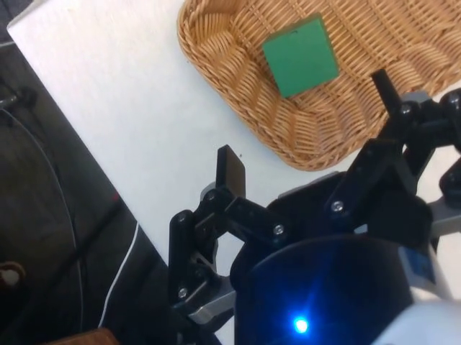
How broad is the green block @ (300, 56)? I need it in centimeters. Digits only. 5.2
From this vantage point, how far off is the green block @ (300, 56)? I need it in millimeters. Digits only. 360
